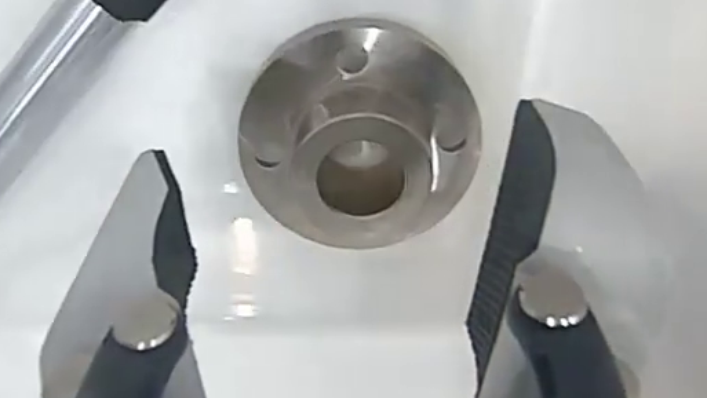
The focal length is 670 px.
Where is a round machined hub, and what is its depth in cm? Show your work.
Pixel: (357, 126)
Edge pixels: (275, 52), (440, 218)
Apparent size = sqrt((440 - 275)^2 + (218 - 52)^2) = 234 px
Actual size ≈ 6.0 cm
Depth = focal length * actual size / apparent size = 670 * 6.0 / 234 = 17.2 cm
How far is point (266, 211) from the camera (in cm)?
17.0
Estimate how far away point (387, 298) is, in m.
0.197
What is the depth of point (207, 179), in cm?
18.1
